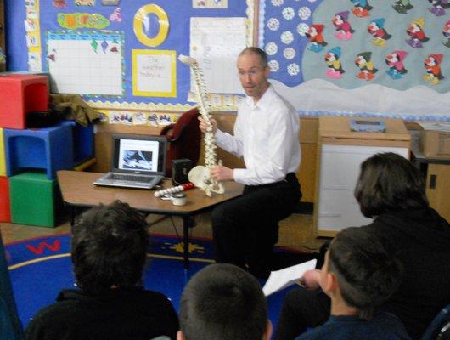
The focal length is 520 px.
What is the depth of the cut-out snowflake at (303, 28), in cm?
428.9
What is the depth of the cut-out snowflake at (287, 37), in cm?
433.2
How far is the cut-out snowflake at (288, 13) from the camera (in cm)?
427.3
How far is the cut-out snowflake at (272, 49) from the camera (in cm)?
437.9
